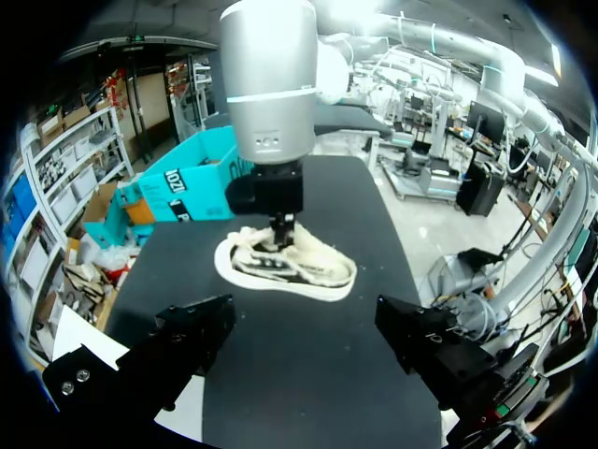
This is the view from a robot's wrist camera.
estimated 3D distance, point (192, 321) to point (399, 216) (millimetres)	1782
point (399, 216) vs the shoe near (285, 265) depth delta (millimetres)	1327
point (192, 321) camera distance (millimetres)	65
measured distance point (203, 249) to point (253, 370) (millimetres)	291
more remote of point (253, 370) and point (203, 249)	point (203, 249)
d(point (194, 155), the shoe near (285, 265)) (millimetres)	667
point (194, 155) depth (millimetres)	668
